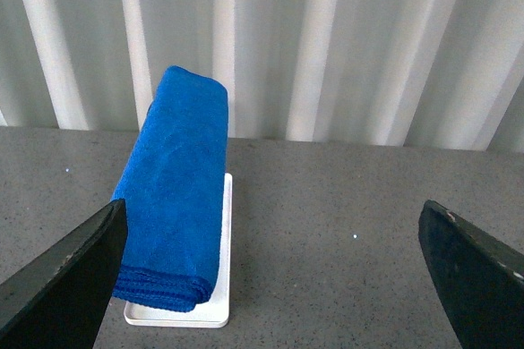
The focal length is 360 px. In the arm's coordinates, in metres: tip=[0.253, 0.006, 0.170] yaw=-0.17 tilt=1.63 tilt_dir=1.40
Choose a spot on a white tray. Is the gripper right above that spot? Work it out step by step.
White tray: at (212, 313)
Where the gripper would land: below the picture
Error right in the picture ≈ -0.026 m
Error up in the picture ≈ 0.172 m
Picture right, in the arm's axes = (cos(yaw), sin(yaw)) = (cos(-0.17), sin(-0.17)) = (0.986, -0.169)
Picture up, in the arm's axes = (-sin(yaw), cos(yaw)) = (0.169, 0.986)
Move = error right × picture right + error up × picture up = -0.026 × (0.986, -0.169) + 0.172 × (0.169, 0.986) = (0.003, 0.174) m
Target = tip + move = (0.253, 0.006) + (0.003, 0.174) = (0.256, 0.180) m
Length of the move = √(0.003² + 0.174²) = 0.174 m
Lined up (within 0.02 m)? 0.174 ≥ 0.02, so no
